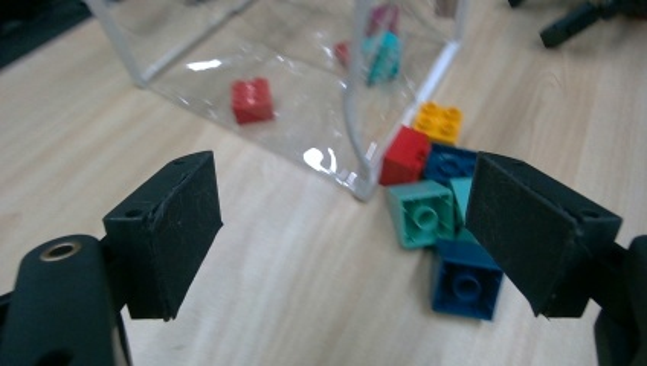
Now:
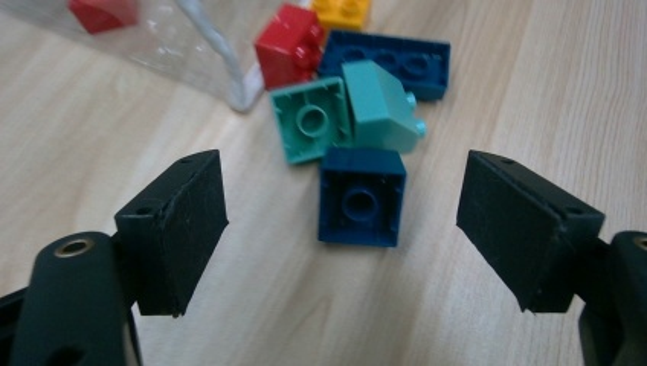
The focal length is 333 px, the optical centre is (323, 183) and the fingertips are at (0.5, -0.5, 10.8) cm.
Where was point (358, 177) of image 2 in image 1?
[467, 268]
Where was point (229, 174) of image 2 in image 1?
[356, 250]
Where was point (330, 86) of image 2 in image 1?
[443, 195]
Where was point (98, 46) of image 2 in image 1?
[245, 135]
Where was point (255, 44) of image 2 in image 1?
[383, 157]
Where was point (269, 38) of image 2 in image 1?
[393, 153]
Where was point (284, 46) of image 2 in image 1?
[406, 160]
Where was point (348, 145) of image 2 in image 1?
[449, 237]
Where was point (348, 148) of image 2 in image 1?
[450, 240]
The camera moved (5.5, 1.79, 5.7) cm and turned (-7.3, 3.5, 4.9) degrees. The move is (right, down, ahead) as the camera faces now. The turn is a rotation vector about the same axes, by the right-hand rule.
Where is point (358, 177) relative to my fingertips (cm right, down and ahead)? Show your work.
Match in image 1: (467, 268)
Lens distortion: small
With the camera's turn undone = (467, 268) rotated by (7.3, -3.5, -4.9) degrees = (445, 211)
Disparity in x = 445 - 358 = 87 px
Pixels from centre = 445 - 323 = 122 px
Depth = (focal length × move right - pixels from centre × move ahead) / disparity = (333 × 5.5 - 122 × 5.7) / 87 = (1831.5 - 695.4) / 87 = 1136.1 / 87 = 13.1 cm
Right of the camera = (x - centre x) × depth / focal length = (358 - 323) × 13.1 / 333 = 1.4 cm
Down from the camera = (y - centre y) × depth / focal length = (177 - 183) × 13.1 / 333 = -0.2 cm
From the fingertips = (right, down, depth) - fingertips = (1.4, -0.2, 13.1) - (0.5, -0.5, 10.8) = (0.9, 0.3, 2.3) cm
Would closing now pinch that exact spot? no
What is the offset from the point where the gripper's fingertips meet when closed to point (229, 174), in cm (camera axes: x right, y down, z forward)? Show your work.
Match in image 1: (356, 250)
Lens distortion: small
With the camera's turn undone = (356, 250) rotated by (7.3, -3.5, -4.9) degrees = (339, 204)
Disparity in x = 339 - 229 = 110 px
Pixels from centre = 339 - 323 = 16 px
Depth = (focal length × move right - pixels from centre × move ahead) / disparity = (333 × 5.5 - 16 × 5.7) / 110 = (1831.5 - 91.2) / 110 = 1740.3 / 110 = 15.8 cm
Right of the camera = (x - centre x) × depth / focal length = (229 - 323) × 15.8 / 333 = -4.5 cm
Down from the camera = (y - centre y) × depth / focal length = (174 - 183) × 15.8 / 333 = -0.4 cm
From the fingertips = (right, down, depth) - fingertips = (-4.5, -0.4, 15.8) - (0.5, -0.5, 10.8) = (-5.0, 0.1, 5.0) cm
Would closing now pinch that exact spot? no
